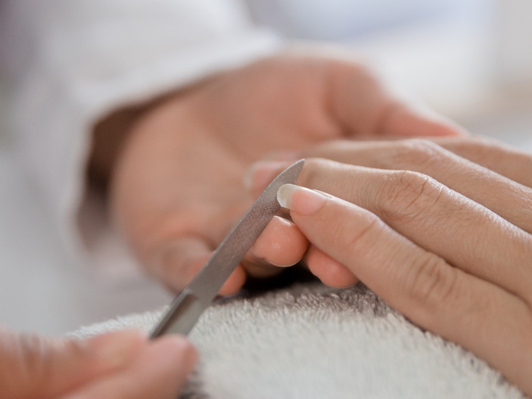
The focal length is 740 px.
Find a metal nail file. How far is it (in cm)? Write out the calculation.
Location: (224, 260)
Edges: (156, 336), (302, 159)
Size in pixels = √((302 − 156)² + (336 − 159)²) = 229 px
True size ≈ 5.8 cm
Depth = focal length × true size ÷ size in pixels = 740 × 5.8 ÷ 229 = 18.7 cm
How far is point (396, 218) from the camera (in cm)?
20.6
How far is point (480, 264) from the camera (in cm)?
19.3
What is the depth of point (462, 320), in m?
0.184
